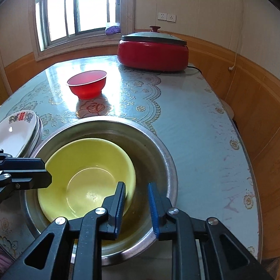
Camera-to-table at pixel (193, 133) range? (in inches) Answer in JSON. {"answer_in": 9.7}
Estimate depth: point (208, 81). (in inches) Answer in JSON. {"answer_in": 49.2}
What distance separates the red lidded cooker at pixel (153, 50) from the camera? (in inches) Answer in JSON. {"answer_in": 16.2}
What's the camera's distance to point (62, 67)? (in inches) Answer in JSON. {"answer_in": 24.2}
